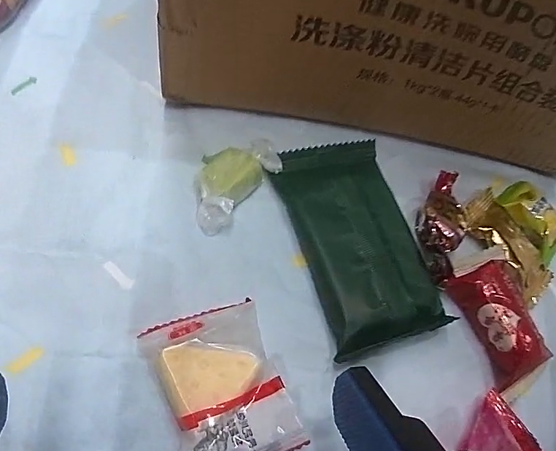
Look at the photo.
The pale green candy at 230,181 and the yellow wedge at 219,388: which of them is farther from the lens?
pale green candy
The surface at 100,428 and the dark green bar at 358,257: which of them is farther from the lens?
dark green bar at 358,257
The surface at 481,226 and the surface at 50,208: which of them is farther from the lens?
surface at 481,226
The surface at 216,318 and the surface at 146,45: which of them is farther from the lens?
surface at 146,45
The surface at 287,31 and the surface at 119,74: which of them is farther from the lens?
surface at 119,74
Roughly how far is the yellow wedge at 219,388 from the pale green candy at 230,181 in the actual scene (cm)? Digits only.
7.9
